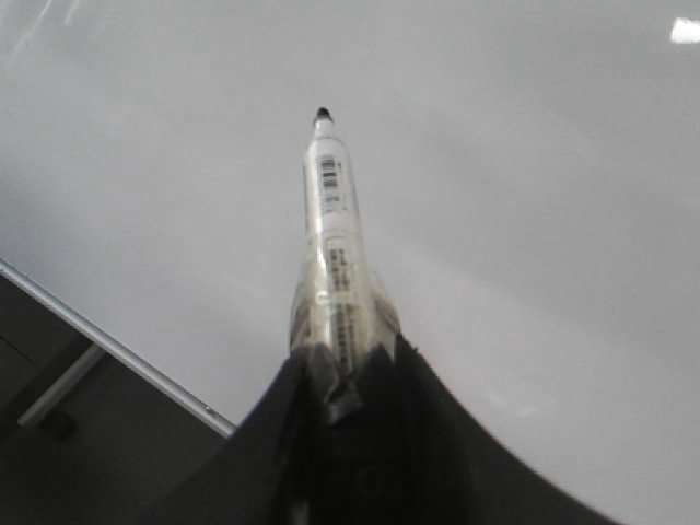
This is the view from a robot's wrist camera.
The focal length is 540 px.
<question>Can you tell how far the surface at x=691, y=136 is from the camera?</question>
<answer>10.1 inches or so.</answer>
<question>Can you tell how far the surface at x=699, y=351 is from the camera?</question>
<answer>10.2 inches or so.</answer>
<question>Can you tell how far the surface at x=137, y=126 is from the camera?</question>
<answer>15.6 inches or so.</answer>
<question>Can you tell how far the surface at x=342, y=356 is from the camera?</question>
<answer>4.5 inches or so.</answer>
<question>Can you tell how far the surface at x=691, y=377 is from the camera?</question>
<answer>10.3 inches or so.</answer>
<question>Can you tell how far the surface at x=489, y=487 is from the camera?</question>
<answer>2.7 inches or so.</answer>
